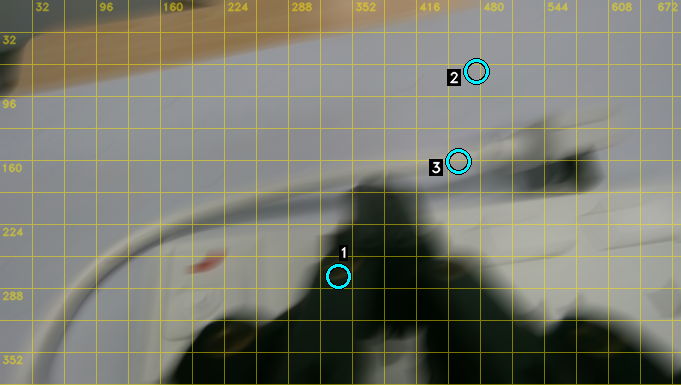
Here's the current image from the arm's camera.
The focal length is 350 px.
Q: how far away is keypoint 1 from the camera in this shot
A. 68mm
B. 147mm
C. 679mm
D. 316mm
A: A. 68mm
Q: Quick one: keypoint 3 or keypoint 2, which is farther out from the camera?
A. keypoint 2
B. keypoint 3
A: A. keypoint 2
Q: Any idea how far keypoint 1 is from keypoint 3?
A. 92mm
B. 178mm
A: A. 92mm
